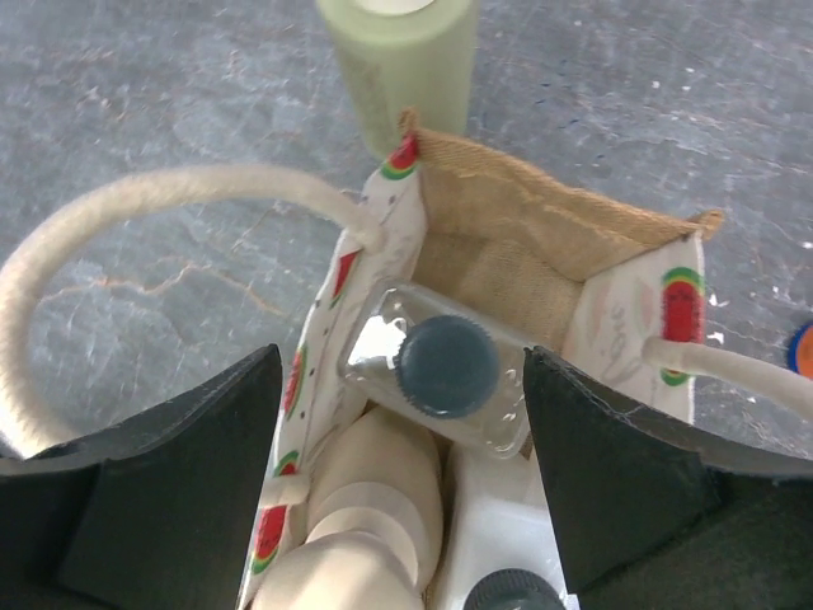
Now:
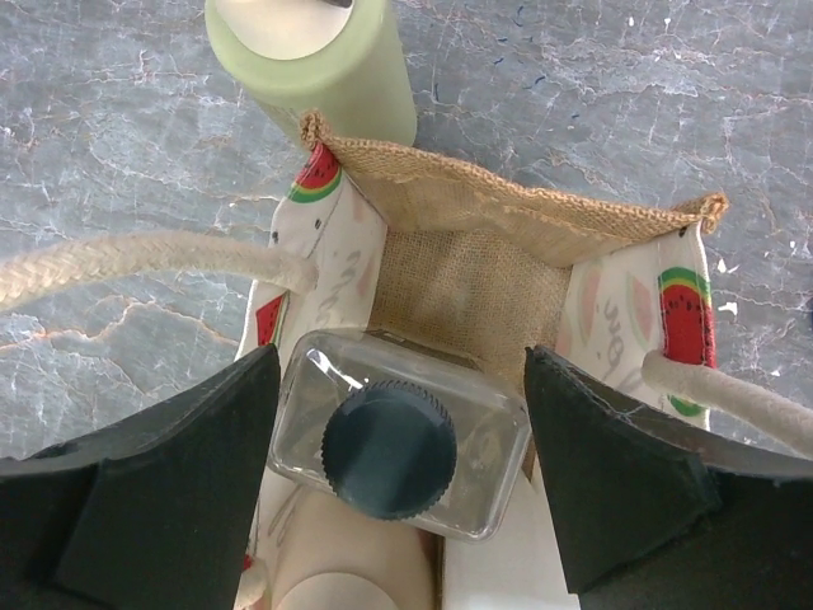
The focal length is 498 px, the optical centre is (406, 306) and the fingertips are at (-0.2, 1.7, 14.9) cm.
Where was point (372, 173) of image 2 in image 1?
[443, 165]
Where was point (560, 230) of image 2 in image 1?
[586, 234]
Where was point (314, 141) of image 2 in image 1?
[407, 130]
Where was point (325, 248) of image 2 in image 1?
[392, 222]
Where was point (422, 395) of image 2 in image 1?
[472, 323]
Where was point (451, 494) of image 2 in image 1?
[486, 414]
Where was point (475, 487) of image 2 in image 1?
[503, 409]
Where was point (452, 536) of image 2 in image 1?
[477, 450]
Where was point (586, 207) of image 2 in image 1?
[613, 208]
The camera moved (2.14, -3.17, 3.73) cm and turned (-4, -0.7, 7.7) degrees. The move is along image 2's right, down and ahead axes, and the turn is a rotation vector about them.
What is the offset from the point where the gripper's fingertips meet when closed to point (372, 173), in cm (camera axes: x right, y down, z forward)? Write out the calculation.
Match in image 1: (443, 165)
Lens distortion: small
Corrected for the turn = (443, 165) rotated by (4, 0.7, -7.7) degrees = (428, 122)
Parallax in x = 428 - 372 = 56 px
Pixels from centre = 428 - 406 = 22 px
Depth = (focal length · move right - pixels from centre · move ahead) / parallax = (498 · 2.14 - 22 · 3.73) / 56 = (1065.72 - 82.06) / 56 = 983.66 / 56 = 17.6 cm
Right of the camera = (x - centre x) · depth / focal length = (372 - 406) · 17.6 / 498 = -1.2 cm
Down from the camera = (y - centre y) · depth / focal length = (173 - 306) · 17.6 / 498 = -4.7 cm
From the fingertips = (right, down, depth) - fingertips = (-1.2, -4.7, 17.6) - (-0.2, 1.7, 14.9) = (-1.0, -6.4, 2.7) cm
Would closing now pinch that exact spot? no
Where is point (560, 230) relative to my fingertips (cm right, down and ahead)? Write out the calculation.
Match in image 1: (586, 234)
Lens distortion: small
Corrected for the turn = (586, 234) rotated by (4, 0.7, -7.7) degrees = (582, 173)
Parallax in y = 173 - 230 = -57 px
Pixels from centre = 173 - 306 = -133 px
Depth = (focal length · move down - pixels from centre · move ahead) / parallax = (498 · (-3.17) - (-133) · 3.73) / (-57) = (-1578.66 - (-496.09)) / (-57) = -1082.57 / (-57) = 19.0 cm
Right of the camera = (x - centre x) · depth / focal length = (560 - 406) · 19.0 / 498 = 5.9 cm
Down from the camera = (y - centre y) · depth / focal length = (230 - 306) · 19.0 / 498 = -2.9 cm
From the fingertips = (right, down, depth) - fingertips = (5.9, -2.9, 19.0) - (-0.2, 1.7, 14.9) = (6.1, -4.6, 4.1) cm
Would closing now pinch that exact spot? no
